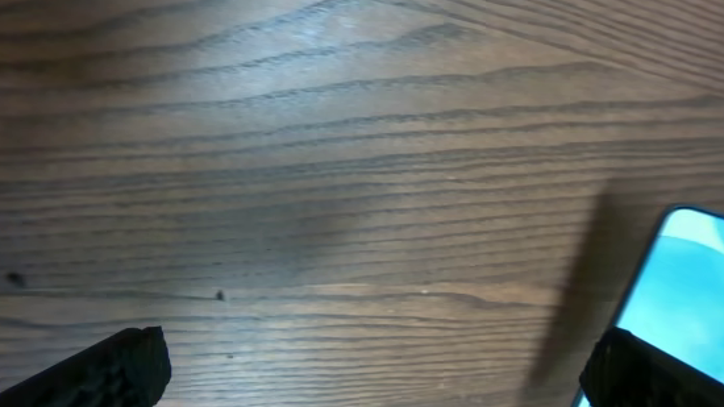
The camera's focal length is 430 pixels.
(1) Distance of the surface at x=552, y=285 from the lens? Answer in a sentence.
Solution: That's 0.246 metres.
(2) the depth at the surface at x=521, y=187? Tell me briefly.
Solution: Depth: 0.215 metres.
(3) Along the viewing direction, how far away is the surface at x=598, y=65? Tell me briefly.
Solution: Close to 0.209 metres.
